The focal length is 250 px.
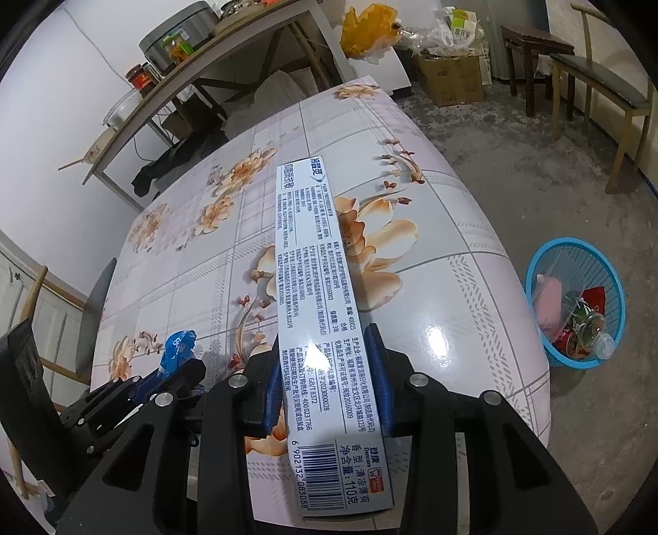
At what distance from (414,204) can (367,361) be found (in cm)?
13.9

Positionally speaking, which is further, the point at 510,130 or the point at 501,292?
the point at 510,130

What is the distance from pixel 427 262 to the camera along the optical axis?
0.510 ft

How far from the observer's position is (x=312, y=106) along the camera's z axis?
377 mm

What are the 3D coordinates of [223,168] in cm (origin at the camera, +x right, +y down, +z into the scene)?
(-18.2, -18.5, 39.9)

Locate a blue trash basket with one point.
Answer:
(576, 362)

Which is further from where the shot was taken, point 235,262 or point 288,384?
point 235,262

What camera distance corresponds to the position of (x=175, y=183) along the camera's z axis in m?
0.520

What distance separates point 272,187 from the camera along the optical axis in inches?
11.11

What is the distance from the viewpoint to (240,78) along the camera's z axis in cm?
122.9

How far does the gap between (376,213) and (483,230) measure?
0.087 m

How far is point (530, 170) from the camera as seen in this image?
642 millimetres

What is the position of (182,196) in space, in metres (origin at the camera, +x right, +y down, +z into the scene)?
(-0.285, -0.149, 0.429)

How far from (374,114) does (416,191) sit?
0.575ft

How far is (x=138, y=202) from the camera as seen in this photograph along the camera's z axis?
1033 mm

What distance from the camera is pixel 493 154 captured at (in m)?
0.744

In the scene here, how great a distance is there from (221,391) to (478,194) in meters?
0.880

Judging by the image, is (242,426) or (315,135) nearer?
(242,426)
